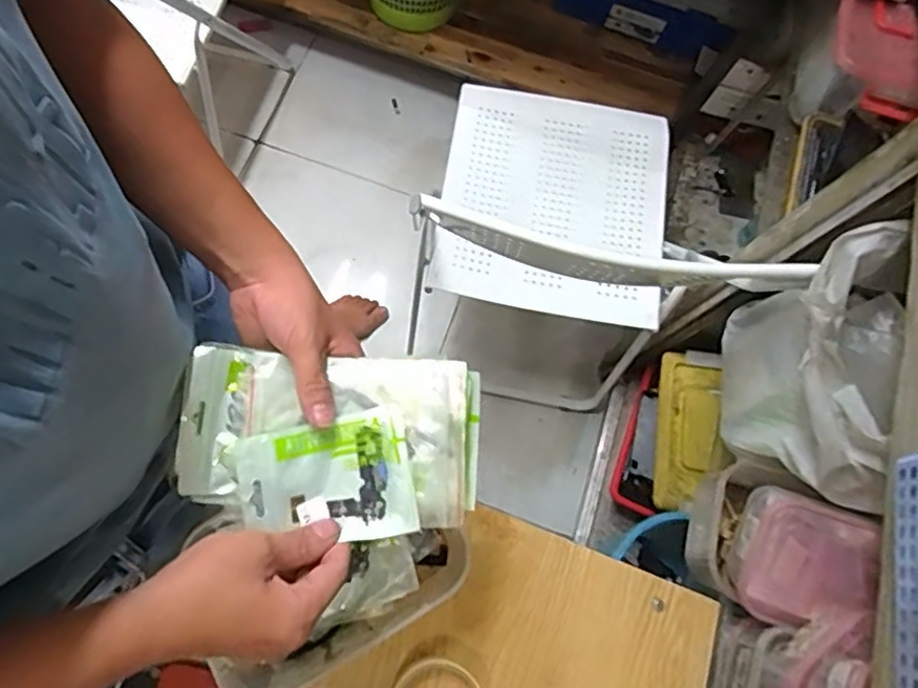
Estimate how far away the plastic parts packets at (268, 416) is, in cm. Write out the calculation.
Opposite edges: (177, 438), (478, 455)
Real size ~ 21.4 cm
Apparent size = sqrt((478 - 177)**2 + (455 - 438)**2) = 301 px
Focal length ~ 650 px
Depth = focal length * real size / apparent size = 650 * 21.4 / 301 = 46.2 cm
